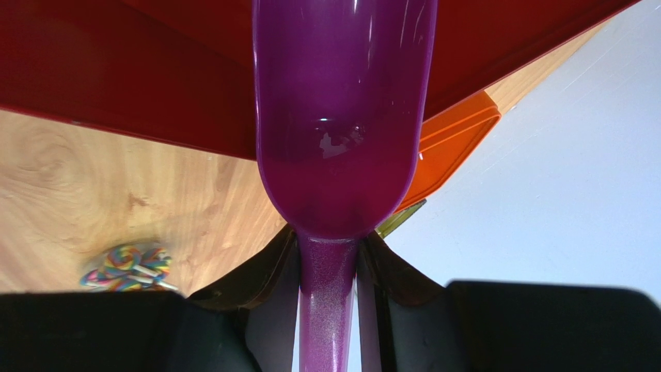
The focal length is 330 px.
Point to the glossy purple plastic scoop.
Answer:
(341, 116)

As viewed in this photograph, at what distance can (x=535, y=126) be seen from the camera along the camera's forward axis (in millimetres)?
475

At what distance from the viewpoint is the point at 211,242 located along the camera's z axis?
0.37 metres

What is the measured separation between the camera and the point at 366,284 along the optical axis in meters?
0.10

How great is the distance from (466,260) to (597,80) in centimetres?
35.2

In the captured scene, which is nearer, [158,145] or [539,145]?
[158,145]

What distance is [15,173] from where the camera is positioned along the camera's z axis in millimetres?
160

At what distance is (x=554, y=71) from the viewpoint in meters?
0.44

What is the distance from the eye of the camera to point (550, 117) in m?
0.46

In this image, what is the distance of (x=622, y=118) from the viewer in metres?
0.40

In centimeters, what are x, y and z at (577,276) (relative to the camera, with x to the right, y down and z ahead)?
(36.1, 13.1, 47.5)

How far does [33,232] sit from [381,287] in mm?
228

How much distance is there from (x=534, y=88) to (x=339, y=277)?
1.586 ft

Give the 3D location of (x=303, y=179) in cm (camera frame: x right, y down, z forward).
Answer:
(-0.7, -0.2, 10.3)

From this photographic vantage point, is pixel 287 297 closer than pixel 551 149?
Yes

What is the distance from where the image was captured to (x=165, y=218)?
27.0 cm

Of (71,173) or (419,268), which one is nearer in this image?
(419,268)

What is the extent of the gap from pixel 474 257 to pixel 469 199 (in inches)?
4.31
